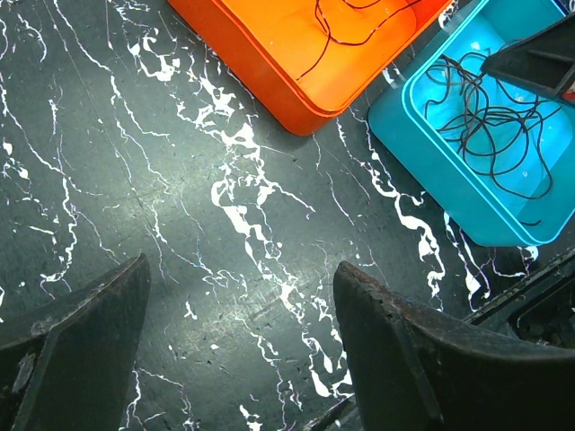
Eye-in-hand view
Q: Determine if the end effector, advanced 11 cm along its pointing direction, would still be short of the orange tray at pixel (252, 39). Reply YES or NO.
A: YES.
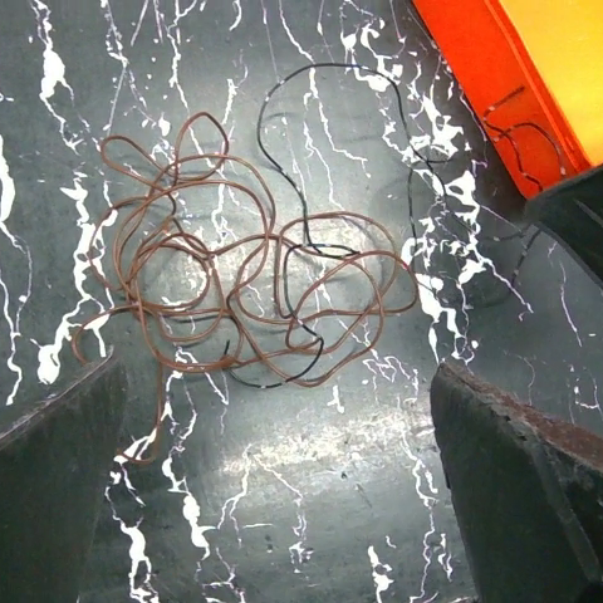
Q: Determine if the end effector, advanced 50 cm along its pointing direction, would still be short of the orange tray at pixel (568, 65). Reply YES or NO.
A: NO.
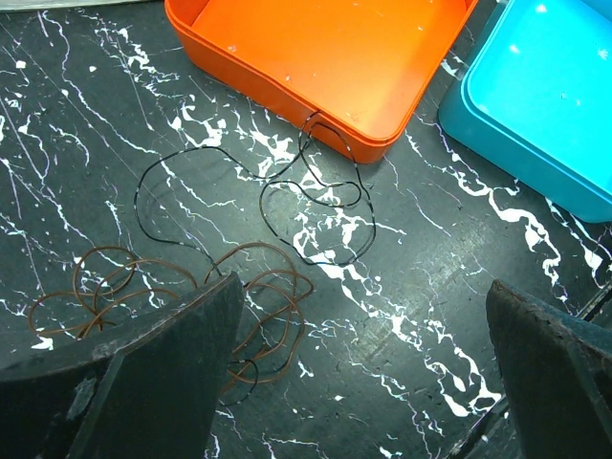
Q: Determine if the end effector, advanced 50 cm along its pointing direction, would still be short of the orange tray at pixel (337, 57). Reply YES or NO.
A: NO.
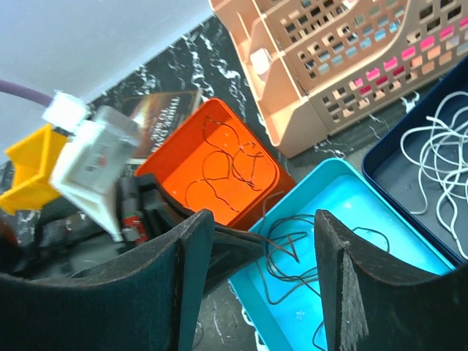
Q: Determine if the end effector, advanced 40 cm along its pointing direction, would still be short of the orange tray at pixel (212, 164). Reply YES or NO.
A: NO.
